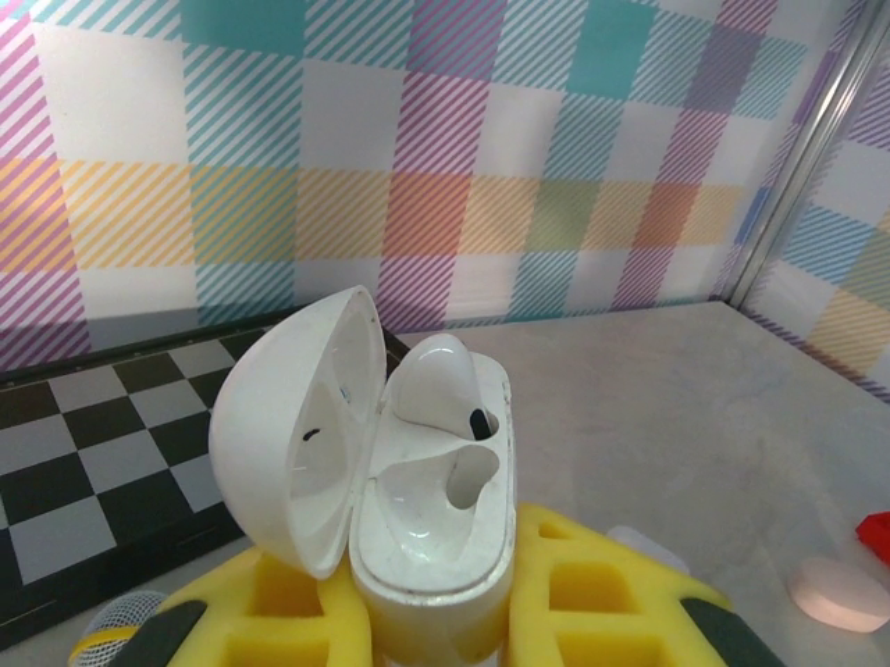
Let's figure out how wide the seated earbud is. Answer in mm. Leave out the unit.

14

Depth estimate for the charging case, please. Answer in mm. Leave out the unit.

65

